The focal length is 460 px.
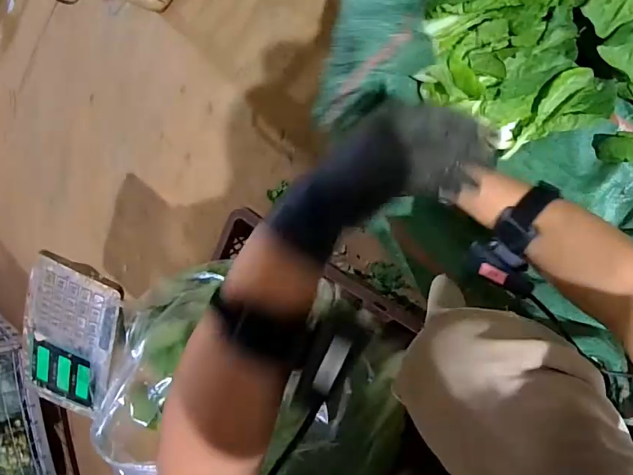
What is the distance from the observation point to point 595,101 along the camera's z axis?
557mm

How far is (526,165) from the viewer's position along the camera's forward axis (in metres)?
0.625

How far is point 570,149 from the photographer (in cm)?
60.5

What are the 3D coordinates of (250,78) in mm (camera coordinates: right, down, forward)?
(-143, -305, 870)

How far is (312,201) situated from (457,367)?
141mm

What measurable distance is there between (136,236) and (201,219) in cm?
23.3

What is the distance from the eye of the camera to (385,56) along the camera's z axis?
413 mm

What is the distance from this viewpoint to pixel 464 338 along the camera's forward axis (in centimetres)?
29.4

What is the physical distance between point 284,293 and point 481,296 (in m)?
0.430

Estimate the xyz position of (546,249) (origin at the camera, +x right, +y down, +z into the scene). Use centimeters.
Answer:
(18.1, 1.1, 33.4)

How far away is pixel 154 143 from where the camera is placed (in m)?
1.019

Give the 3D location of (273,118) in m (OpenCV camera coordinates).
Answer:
(-0.087, -0.218, 0.842)

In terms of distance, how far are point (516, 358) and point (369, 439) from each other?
0.257 meters

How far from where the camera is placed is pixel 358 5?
0.416m

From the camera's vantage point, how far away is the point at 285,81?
82.9cm

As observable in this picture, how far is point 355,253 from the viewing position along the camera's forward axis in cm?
77.6
